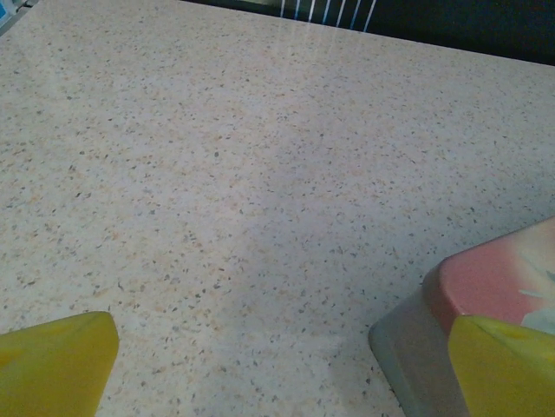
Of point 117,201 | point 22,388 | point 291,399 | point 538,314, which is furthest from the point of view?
point 117,201

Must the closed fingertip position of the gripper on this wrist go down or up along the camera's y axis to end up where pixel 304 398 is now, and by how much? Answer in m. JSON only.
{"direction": "down", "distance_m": 0.066}

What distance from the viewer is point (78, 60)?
31.3 centimetres

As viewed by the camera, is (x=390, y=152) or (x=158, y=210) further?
(x=390, y=152)

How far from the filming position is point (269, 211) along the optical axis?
243 mm

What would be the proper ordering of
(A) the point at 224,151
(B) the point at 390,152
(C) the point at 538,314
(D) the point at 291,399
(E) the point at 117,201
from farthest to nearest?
(B) the point at 390,152
(A) the point at 224,151
(E) the point at 117,201
(D) the point at 291,399
(C) the point at 538,314

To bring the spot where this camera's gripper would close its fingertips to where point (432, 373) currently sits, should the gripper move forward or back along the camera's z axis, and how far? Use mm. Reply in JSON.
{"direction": "forward", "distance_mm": 54}

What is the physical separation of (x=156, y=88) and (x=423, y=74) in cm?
29.3

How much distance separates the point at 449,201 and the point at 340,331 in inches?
5.87

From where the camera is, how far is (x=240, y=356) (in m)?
0.184

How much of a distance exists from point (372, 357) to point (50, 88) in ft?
1.071

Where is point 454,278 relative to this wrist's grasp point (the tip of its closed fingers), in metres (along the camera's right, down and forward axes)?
(0.069, -0.006, 0.040)

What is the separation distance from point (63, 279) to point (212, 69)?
233 millimetres

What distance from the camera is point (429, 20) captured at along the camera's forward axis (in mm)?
426

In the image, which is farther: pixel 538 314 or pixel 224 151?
pixel 224 151

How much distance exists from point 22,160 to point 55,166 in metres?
0.023

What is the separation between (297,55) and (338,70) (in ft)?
0.159

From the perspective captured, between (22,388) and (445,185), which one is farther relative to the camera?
(445,185)

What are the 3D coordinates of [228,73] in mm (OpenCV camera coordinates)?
(-48, -133, 332)

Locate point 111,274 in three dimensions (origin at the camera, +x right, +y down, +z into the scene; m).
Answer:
(-0.099, 0.039, 0.201)

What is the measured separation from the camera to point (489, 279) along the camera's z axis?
0.135m

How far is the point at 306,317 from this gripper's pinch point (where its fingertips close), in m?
0.114

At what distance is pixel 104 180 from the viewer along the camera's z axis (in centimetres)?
23.9

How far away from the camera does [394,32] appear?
17.34 inches

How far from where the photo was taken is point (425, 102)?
35.2 centimetres

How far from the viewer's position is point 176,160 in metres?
0.259

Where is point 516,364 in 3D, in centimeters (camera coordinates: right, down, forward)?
(4.9, 3.2, 6.8)
